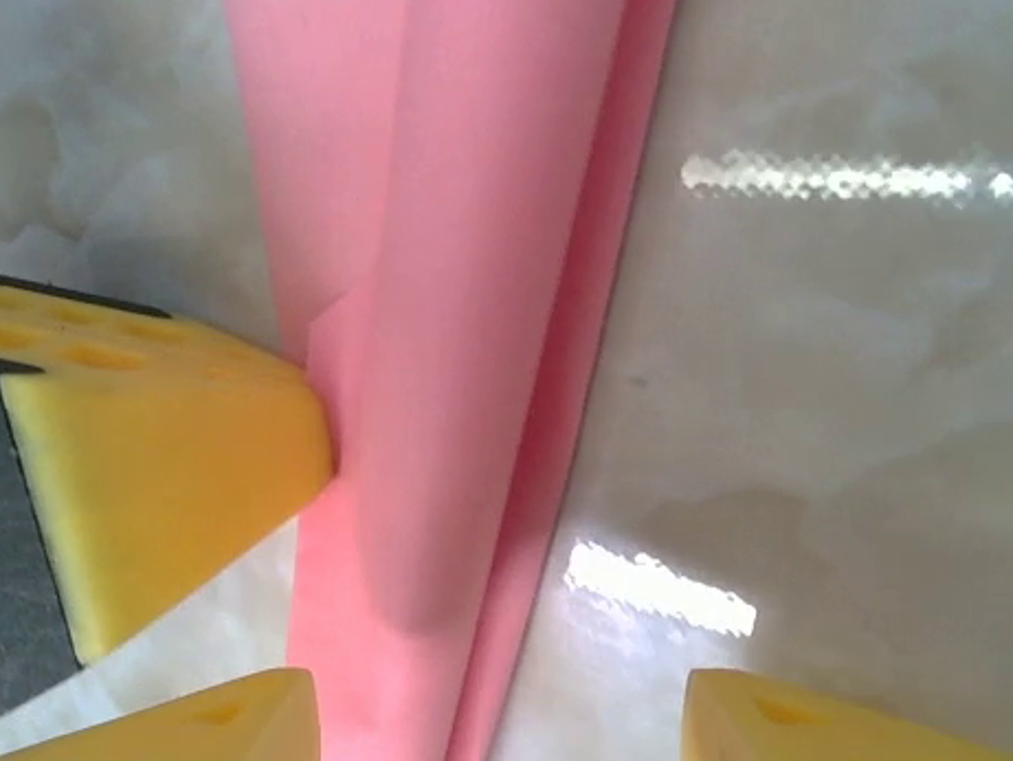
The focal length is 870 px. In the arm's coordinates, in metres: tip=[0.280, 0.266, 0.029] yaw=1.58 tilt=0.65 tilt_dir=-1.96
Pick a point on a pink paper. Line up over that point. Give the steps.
Pink paper: pixel (449, 12)
Going straight down, the gripper lands at: (597, 631)
Error right in the image ≈ -0.015 m
Error up in the image ≈ 0.074 m
Image right, in the arm's axes = (cos(yaw), sin(yaw)) = (cos(1.58), sin(1.58)) = (-0.009, 1.000)
Image up, in the arm's axes = (-sin(yaw), cos(yaw)) = (-1.000, -0.009)
Move = error right × image right + error up × image up = -0.015 × (-0.009, 1.000) + 0.074 × (-1.000, -0.009) = (-0.074, -0.016) m
Target = tip + move = (0.280, 0.266) + (-0.074, -0.016) = (0.206, 0.250) m
Distance to move = √((-0.074)² + (-0.016)²) = 0.076 m
Already lined up (within 0.02 m)? 0.076 ≥ 0.02, so no
